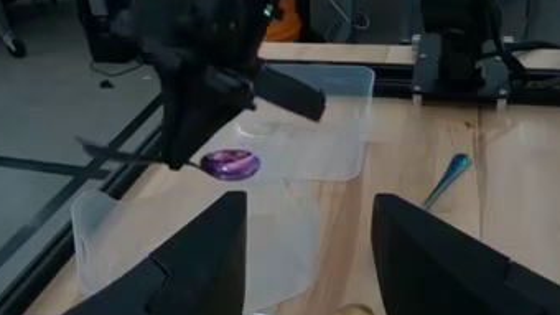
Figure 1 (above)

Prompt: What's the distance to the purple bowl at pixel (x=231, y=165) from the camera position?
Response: 47.0 cm

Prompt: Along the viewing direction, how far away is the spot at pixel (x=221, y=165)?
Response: 46.7 cm

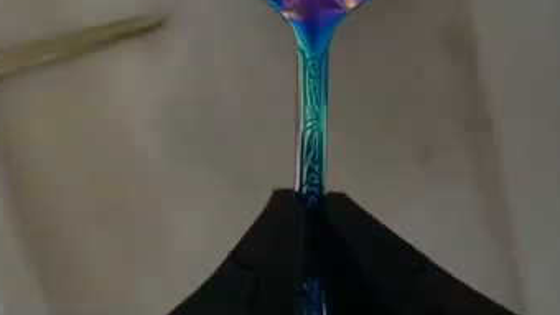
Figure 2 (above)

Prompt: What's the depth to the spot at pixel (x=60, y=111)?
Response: 15.2 cm

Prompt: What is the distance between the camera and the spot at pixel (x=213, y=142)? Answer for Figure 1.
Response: 69.7 cm

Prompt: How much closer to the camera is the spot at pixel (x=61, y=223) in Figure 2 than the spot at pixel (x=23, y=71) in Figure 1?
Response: 304.4 cm

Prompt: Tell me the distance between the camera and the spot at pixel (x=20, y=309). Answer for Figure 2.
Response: 17.0 cm

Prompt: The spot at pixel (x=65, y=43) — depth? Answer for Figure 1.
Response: 358.6 cm

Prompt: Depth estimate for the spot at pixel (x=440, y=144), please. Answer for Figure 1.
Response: 64.8 cm

